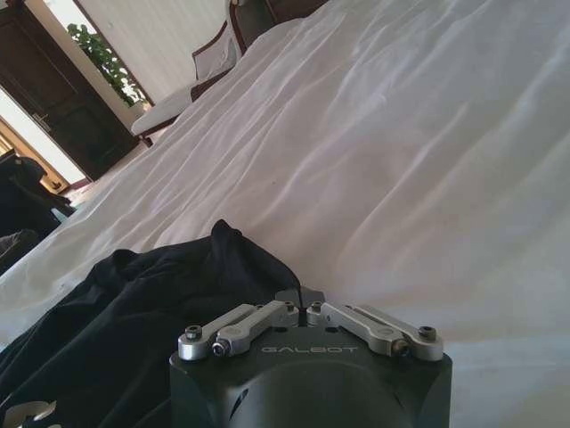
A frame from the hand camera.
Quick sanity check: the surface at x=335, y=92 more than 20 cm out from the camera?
yes
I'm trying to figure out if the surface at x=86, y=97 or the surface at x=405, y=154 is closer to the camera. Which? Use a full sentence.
Of the surface at x=86, y=97 and the surface at x=405, y=154, the shallower in depth is the surface at x=405, y=154.
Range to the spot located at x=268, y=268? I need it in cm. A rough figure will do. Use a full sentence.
The picture puts the spot located at x=268, y=268 at a depth of 26 cm.
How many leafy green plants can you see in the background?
One.
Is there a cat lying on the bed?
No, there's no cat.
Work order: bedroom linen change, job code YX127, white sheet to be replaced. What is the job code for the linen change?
YX127
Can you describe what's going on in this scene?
A robot gripper is at a bed covered with a rumpled white sheet, with a piece of black fabric at its fingers. The view is tilted, and in the background there are a dark wooden door, an upholstered seat with a wooden frame and a green plant.
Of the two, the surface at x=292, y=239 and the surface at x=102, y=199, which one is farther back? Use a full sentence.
Between the surface at x=102, y=199 and the surface at x=292, y=239, the one that lies farther from the camera is the surface at x=102, y=199.
